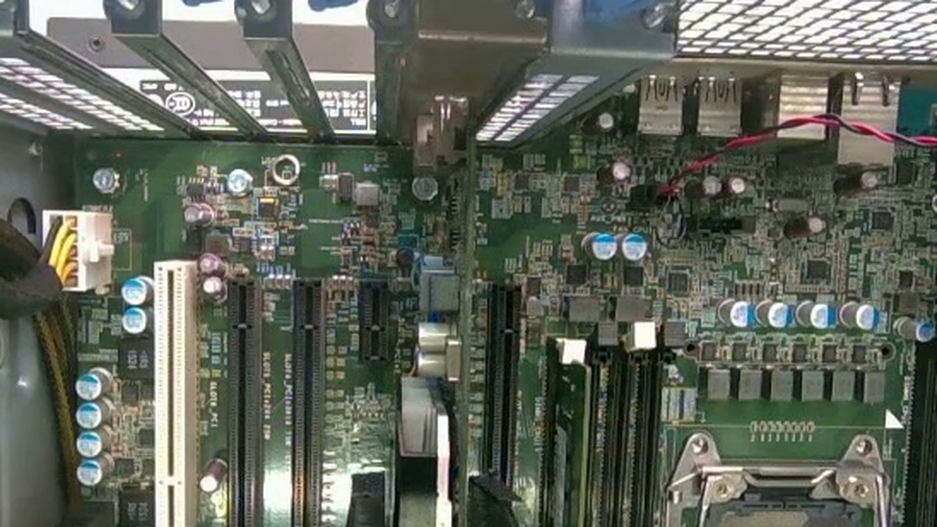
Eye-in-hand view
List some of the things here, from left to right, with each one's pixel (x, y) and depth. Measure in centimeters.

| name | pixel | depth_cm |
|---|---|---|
| cylindrical capacitor | [89, 414] | 20.7 |
| cylindrical capacitor | [91, 471] | 20.9 |
| cylindrical capacitor | [93, 442] | 20.7 |
| cylindrical capacitor | [94, 384] | 20.8 |
| cylindrical capacitor | [135, 320] | 20.7 |
| cylindrical capacitor | [139, 290] | 20.6 |
| black PCI slot | [503, 301] | 21.1 |
| cylindrical capacitor | [736, 313] | 21.2 |
| cylindrical capacitor | [770, 313] | 21.1 |
| cylindrical capacitor | [795, 228] | 21.2 |
| cylindrical capacitor | [852, 313] | 21.4 |
| cylindrical capacitor | [908, 327] | 21.6 |

